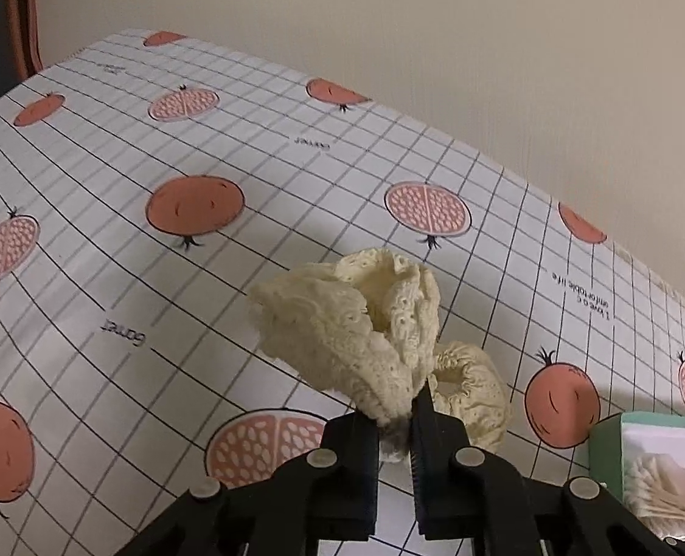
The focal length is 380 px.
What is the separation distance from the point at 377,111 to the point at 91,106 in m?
0.308

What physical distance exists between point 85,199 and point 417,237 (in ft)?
0.843

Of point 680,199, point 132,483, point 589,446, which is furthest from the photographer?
point 680,199

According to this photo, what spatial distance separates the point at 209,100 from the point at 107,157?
0.118 meters

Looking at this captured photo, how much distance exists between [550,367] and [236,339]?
20.3cm

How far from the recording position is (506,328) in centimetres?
23.4

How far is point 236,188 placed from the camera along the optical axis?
0.262 meters

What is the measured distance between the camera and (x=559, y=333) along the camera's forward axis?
24.0 centimetres

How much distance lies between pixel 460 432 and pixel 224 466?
12.5 centimetres

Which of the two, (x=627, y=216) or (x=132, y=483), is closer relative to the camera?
(x=132, y=483)

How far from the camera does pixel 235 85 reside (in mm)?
347

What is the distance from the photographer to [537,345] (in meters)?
0.230

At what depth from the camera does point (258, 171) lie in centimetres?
27.6

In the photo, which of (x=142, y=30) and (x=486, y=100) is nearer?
(x=486, y=100)

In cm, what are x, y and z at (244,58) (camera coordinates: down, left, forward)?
(-26.4, 12.5, 38.5)

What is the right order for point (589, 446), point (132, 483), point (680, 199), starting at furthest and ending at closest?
point (680, 199)
point (589, 446)
point (132, 483)

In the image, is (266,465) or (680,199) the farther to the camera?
(680,199)

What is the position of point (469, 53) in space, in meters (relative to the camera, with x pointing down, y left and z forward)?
(-0.243, -0.128, 0.332)

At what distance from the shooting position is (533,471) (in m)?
0.178

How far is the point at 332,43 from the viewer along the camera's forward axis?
39.1 centimetres

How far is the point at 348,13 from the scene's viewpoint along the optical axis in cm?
36.4

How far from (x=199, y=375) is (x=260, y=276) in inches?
2.77

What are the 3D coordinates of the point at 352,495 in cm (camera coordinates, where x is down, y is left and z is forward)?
(4.7, -0.1, 7.0)
